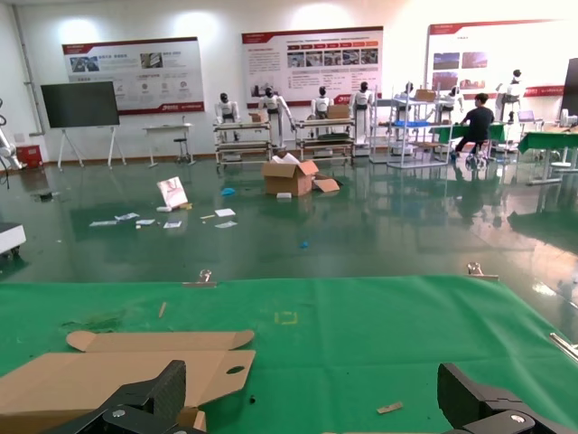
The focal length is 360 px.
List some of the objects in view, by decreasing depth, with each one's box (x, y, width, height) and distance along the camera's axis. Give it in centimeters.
1. black stool: [173, 137, 18, 27], 726.9 cm
2. small white table: [144, 123, 51, 45], 709.1 cm
3. white poster board: [242, 26, 141, 82], 694.7 cm
4. white poster board: [62, 37, 142, 78], 684.3 cm
5. white humanoid robot: [215, 92, 25, 49], 683.8 cm
6. white humanoid robot: [258, 87, 37, 60], 676.0 cm
7. red box: [16, 146, 27, 22], 660.4 cm
8. white humanoid robot: [350, 81, 24, 75], 658.1 cm
9. white humanoid robot: [311, 86, 23, 33], 656.9 cm
10. white poster board: [426, 20, 152, 79], 654.3 cm
11. white humanoid robot: [495, 70, 31, 53], 623.8 cm
12. white humanoid robot: [424, 86, 40, 37], 620.6 cm
13. open cardboard box: [0, 331, 256, 103], 43.3 cm

